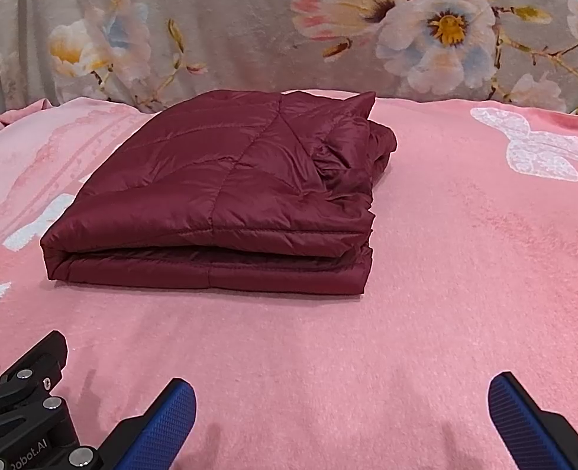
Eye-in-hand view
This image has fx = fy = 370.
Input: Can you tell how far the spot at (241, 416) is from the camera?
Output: Close to 14.9 centimetres.
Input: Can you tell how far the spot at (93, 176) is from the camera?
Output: Close to 28.9 centimetres.
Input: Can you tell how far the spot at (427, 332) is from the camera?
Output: Close to 18.2 centimetres.
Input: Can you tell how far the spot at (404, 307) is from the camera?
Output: Close to 20.1 centimetres.
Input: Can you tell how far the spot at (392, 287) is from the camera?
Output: Close to 21.7 centimetres.
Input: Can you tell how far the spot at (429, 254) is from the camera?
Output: Close to 24.3 centimetres.
